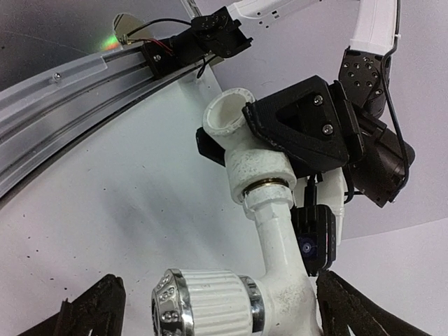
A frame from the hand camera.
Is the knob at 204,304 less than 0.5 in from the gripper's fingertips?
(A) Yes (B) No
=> B
